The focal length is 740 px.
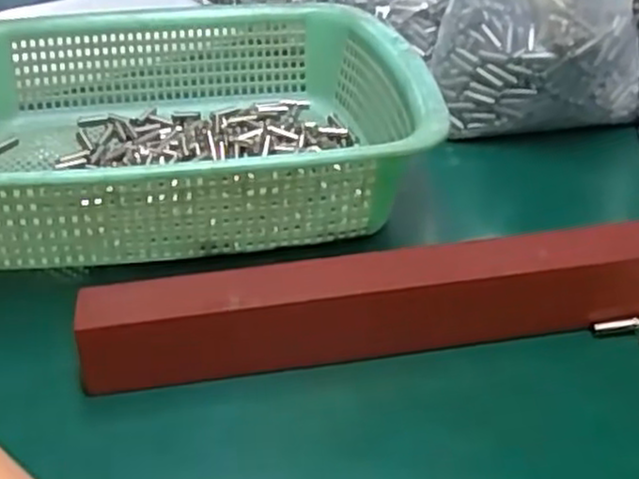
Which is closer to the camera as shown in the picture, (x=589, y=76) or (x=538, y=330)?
(x=538, y=330)

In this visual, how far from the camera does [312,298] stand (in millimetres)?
323

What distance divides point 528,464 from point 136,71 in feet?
1.176

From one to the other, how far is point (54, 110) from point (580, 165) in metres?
0.366

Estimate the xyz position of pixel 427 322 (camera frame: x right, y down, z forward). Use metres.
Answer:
(0.046, 0.034, 0.342)

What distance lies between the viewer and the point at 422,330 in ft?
1.131

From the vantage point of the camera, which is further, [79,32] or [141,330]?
[79,32]

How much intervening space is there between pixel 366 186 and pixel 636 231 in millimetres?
125

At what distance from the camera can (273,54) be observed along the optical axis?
52.7cm

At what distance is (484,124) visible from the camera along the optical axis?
0.501m

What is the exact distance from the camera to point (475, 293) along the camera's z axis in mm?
337

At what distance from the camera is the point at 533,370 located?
1.126ft

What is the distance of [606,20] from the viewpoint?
467 millimetres

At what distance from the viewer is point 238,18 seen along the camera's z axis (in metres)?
0.512

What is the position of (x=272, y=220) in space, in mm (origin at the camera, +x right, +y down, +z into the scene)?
(-25, -11, 383)

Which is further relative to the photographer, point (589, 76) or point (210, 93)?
point (210, 93)

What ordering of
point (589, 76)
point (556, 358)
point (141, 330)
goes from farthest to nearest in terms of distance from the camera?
point (589, 76) > point (556, 358) > point (141, 330)

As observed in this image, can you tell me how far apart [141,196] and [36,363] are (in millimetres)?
89

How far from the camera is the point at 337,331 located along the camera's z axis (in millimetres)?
333

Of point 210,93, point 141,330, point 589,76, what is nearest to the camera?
point 141,330

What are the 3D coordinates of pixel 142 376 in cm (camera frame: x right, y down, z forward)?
(-7.6, 5.6, 32.6)

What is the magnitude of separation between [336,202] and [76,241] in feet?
0.430

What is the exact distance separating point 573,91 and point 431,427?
10.26 inches
